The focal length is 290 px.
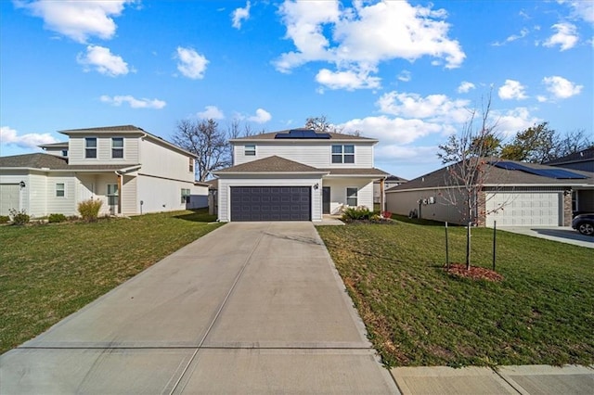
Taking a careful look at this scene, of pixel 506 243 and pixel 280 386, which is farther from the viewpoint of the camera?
pixel 506 243

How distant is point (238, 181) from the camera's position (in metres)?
16.3

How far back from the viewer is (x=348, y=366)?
3.30m

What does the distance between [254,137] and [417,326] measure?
734 inches

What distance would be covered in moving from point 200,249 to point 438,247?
7.79m

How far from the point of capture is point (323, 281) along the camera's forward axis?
6.17 m

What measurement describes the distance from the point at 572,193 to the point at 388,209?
1427 centimetres

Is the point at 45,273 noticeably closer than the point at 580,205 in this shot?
Yes

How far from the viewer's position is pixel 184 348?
364cm

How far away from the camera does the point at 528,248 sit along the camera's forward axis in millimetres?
10133

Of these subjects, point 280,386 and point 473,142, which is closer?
point 280,386

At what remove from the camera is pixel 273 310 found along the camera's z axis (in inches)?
188

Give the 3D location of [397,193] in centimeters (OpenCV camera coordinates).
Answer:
(962, -40, 2769)

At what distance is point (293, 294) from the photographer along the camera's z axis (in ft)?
17.9

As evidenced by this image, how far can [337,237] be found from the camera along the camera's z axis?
1098 cm

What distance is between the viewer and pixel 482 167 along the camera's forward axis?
7.38 m

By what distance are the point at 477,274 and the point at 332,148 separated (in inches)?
611

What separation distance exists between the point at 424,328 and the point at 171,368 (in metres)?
3.33

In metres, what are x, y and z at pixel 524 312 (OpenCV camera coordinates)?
(3.66, 1.86, 4.66)

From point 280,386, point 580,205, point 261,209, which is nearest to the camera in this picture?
point 280,386

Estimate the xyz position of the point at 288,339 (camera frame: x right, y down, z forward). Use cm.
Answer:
(-12, 190, 386)

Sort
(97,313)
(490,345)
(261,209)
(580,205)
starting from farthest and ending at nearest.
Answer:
(580,205), (261,209), (97,313), (490,345)

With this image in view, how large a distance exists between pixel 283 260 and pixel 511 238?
10.4 meters
